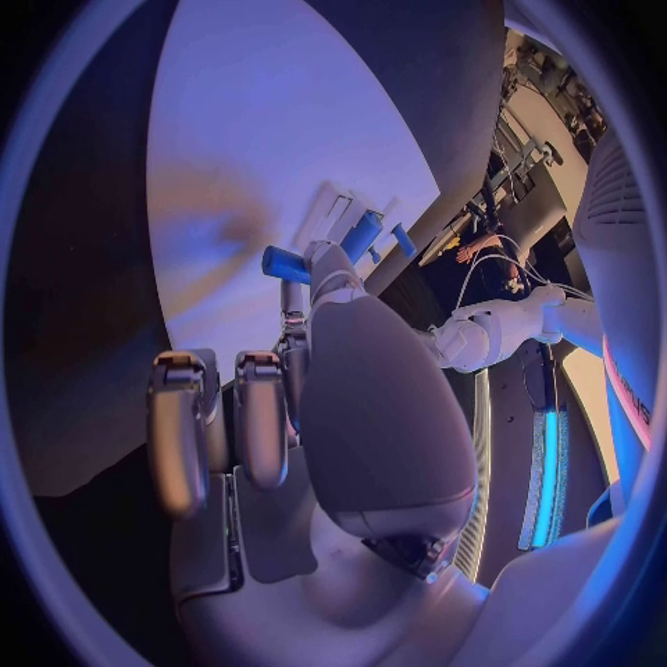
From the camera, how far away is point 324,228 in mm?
139

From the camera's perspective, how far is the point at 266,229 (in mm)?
115

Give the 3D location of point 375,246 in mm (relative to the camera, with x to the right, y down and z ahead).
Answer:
(70, -101, 259)

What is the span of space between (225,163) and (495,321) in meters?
0.443

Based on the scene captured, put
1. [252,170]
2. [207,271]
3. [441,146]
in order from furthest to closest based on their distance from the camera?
1. [441,146]
2. [207,271]
3. [252,170]

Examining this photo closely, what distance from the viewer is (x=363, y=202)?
13.7cm

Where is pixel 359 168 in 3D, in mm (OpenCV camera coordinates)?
(23, -98, 120)

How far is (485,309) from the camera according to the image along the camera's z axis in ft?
0.983

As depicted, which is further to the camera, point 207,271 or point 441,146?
point 441,146

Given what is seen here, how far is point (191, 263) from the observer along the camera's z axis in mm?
91

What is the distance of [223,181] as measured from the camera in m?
0.070

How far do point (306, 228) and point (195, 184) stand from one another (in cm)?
8.9

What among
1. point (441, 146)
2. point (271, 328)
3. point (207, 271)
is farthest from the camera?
point (271, 328)

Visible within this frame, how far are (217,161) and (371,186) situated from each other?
5.13 inches

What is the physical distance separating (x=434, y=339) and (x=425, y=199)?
0.197m

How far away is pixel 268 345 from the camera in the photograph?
315 millimetres

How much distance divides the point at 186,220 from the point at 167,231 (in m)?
0.011

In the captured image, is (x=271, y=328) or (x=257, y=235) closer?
(x=257, y=235)

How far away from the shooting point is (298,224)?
0.432ft

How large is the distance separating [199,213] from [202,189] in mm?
11

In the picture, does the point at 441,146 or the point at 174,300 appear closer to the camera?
the point at 174,300

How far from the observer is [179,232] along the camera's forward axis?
0.238 ft

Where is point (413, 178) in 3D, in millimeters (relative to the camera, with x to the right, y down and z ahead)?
(97, -141, 174)
